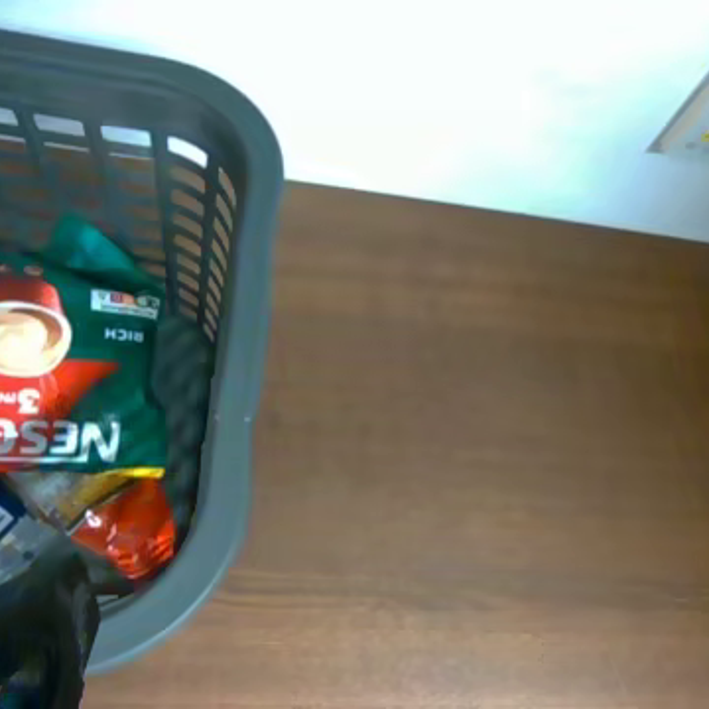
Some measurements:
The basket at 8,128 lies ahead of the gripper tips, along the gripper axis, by 31.7 centimeters.
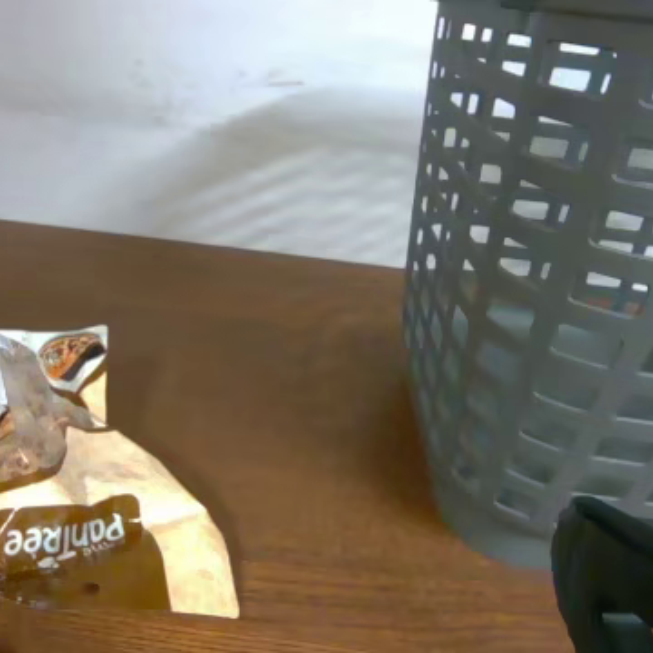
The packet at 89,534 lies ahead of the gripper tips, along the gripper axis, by 11.5 centimeters.
